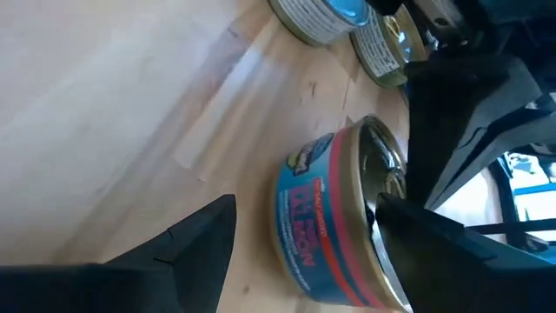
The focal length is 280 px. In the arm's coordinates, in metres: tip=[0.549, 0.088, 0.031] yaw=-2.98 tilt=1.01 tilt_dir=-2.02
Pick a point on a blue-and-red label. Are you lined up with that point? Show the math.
Blue-and-red label: at (317, 229)
Going straight down, the gripper lands at: (294, 208)
Error right in the picture ≈ 0.006 m
Error up in the picture ≈ -0.009 m
Picture right, in the arm's axes = (cos(yaw), sin(yaw)) = (cos(-2.98), sin(-2.98)) = (-0.987, -0.161)
Picture up, in the arm's axes = (-sin(yaw), cos(yaw)) = (0.161, -0.987)
Move = error right × picture right + error up × picture up = 0.006 × (-0.987, -0.161) + (-0.009) × (0.161, -0.987) = (-0.007, 0.008) m
New position = tip + move = (0.549, 0.088) + (-0.007, 0.008) = (0.542, 0.096) m
Length of the move = √((-0.007)² + 0.008²) = 0.011 m
Lined up (within 0.02 m)? 0.011 < 0.02, so yes
